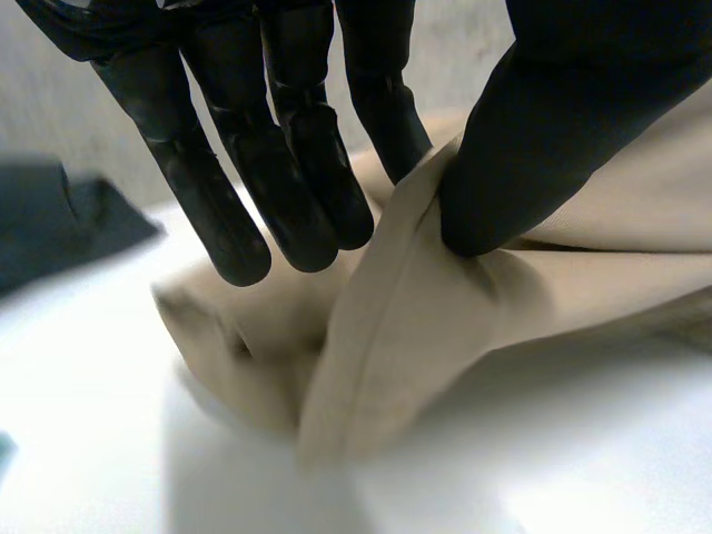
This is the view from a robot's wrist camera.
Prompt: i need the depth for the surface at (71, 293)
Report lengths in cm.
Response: 36.4 cm

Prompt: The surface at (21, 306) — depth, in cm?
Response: 35.5 cm

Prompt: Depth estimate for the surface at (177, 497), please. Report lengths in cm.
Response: 17.4 cm

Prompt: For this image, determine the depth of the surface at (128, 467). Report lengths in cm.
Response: 19.0 cm

